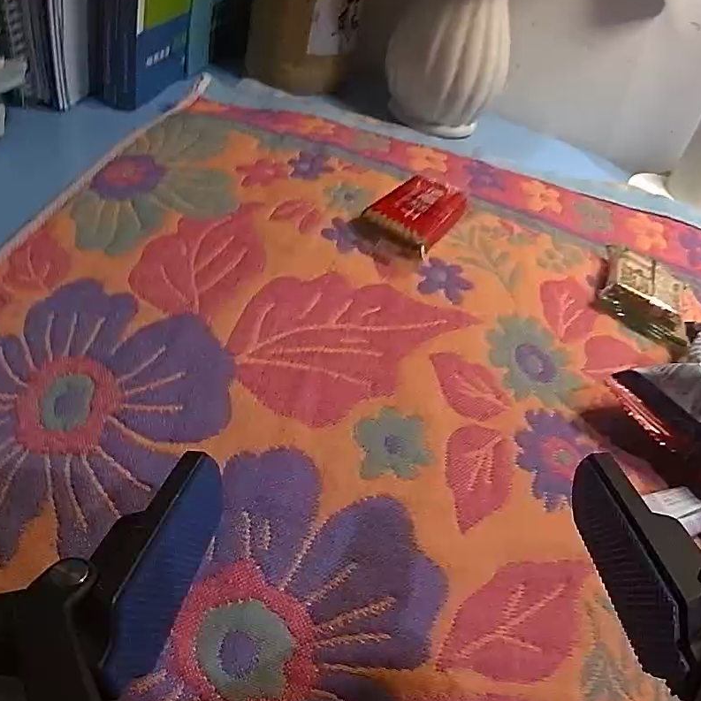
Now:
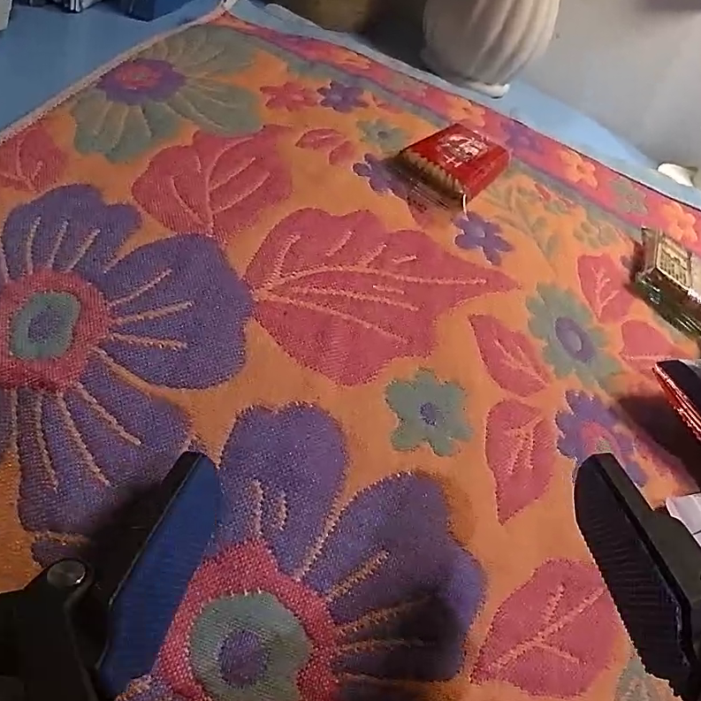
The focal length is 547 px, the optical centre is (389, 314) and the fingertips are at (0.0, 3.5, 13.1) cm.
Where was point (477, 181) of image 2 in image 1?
[435, 230]
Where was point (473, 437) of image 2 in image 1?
[433, 461]
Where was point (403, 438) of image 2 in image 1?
[369, 467]
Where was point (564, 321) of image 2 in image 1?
[525, 347]
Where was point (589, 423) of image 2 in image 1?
[548, 438]
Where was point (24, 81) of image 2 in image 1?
[26, 184]
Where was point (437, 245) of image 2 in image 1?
[400, 294]
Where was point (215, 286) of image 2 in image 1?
[203, 356]
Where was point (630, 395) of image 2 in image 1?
[593, 407]
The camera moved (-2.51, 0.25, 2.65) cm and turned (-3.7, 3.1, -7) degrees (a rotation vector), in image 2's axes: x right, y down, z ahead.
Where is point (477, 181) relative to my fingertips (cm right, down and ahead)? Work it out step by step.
In image 1: (435, 230)
Lens distortion: small
Corrected for the turn = (435, 230) rotated by (3.7, -3.1, 7) degrees = (418, 198)
Shift in x = 418 - 477 = -59 px
Pixels from centre = 418 - 389 = 29 px
Depth = (focal length · move right - pixels from centre · move ahead) / shift = (547 · (-2.51) - 29 · 2.65) / (-59) = (-1372.97 - 76.85) / (-59) = -1449.82 / (-59) = 24.6 cm
Right of the camera ≈ 4.1 cm
Down from the camera ≈ -6.1 cm
From the fingertips = (right, down, depth) - fingertips = (4.1, -6.1, 24.6) - (0.0, 3.5, 13.1) = (4.1, -9.6, 11.5) cm
Would closing now pinch that exact spot? no
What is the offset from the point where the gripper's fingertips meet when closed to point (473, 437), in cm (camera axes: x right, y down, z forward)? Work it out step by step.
In image 1: (433, 461)
Lens distortion: small
Corrected for the turn = (433, 461) rotated by (3.7, -3.1, 7) degrees = (387, 426)
Shift in x = 387 - 473 = -86 px
Pixels from centre = 387 - 389 = -2 px
Depth = (focal length · move right - pixels from centre · move ahead) / shift = (547 · (-2.51) - (-2) · 2.65) / (-86) = (-1372.97 - (-5.3)) / (-86) = -1367.67 / (-86) = 15.9 cm
Right of the camera = (x - centre x) · depth / focal length = (473 - 389) · 15.9 / 547 = 2.4 cm
Down from the camera = (y - centre y) · depth / focal length = (437 - 314) · 15.9 / 547 = 3.6 cm
From the fingertips = (right, down, depth) - fingertips = (2.4, 3.6, 15.9) - (0.0, 3.5, 13.1) = (2.4, 0.1, 2.8) cm
Would closing now pinch that exact spot? no
